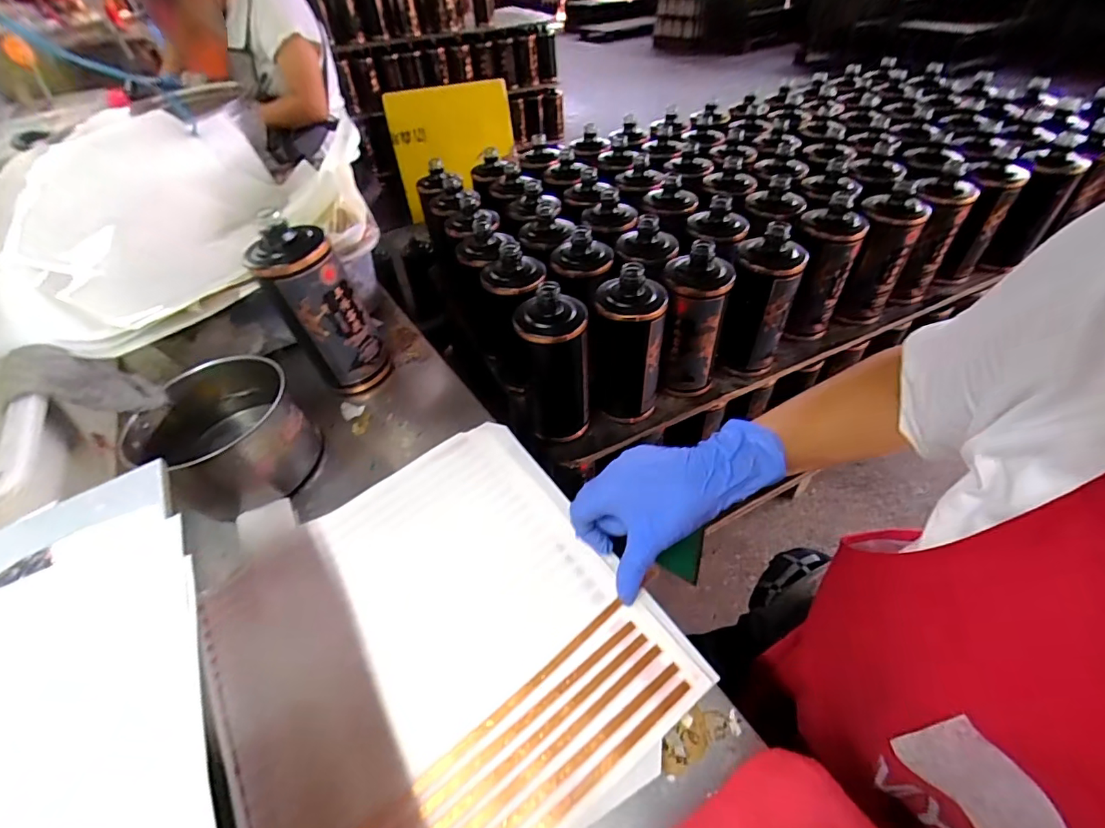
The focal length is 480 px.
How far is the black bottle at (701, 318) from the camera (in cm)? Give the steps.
Edges: (706, 242), (670, 393)
Real span ~ 19.6 cm
Apparent span = sqrt((706 - 670)**2 + (393 - 242)**2) = 155 px
Distance = focal length * real span / apparent span = 480 * 19.6 / 155 = 60.7 cm
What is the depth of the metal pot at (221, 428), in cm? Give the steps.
Edges: (124, 460), (281, 366)
Real span ~ 17.6 cm
Apparent span = sqrt((281 - 124)**2 + (460 - 366)**2) = 183 px
Distance = focal length * real span / apparent span = 480 * 17.6 / 183 = 46.2 cm
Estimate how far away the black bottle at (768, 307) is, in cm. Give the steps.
Edges: (784, 222), (731, 374)
Real span ~ 20.8 cm
Apparent span = sqrt((784 - 731)**2 + (374 - 222)**2) = 161 px
Distance = focal length * real span / apparent span = 480 * 20.8 / 161 = 62.0 cm
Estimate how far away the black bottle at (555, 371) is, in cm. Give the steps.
Edges: (549, 281), (553, 442)
Real span ~ 18.6 cm
Apparent span = sqrt((553 - 549)**2 + (442 - 281)**2) = 161 px
Distance = focal length * real span / apparent span = 480 * 18.6 / 161 = 55.5 cm
